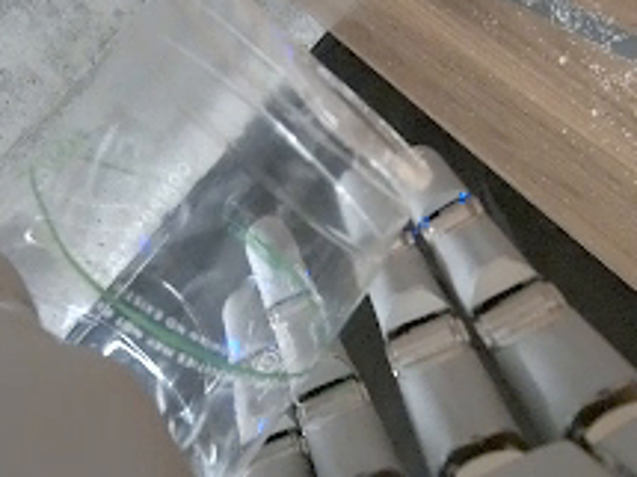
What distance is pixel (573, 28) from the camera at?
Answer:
0.334 metres
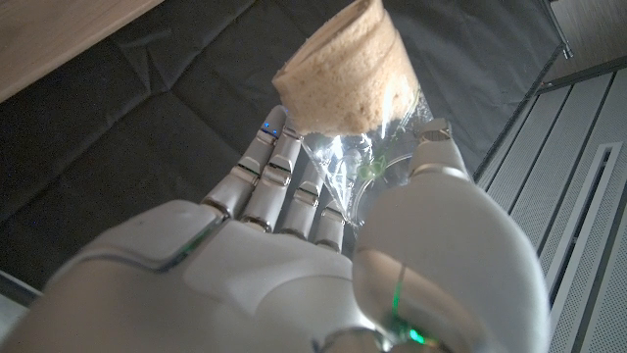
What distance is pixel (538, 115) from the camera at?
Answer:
1.613 metres
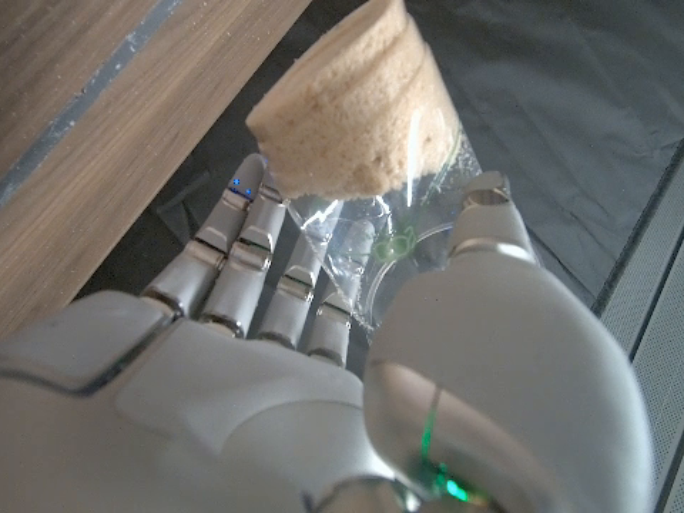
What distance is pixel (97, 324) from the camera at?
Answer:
0.060 metres
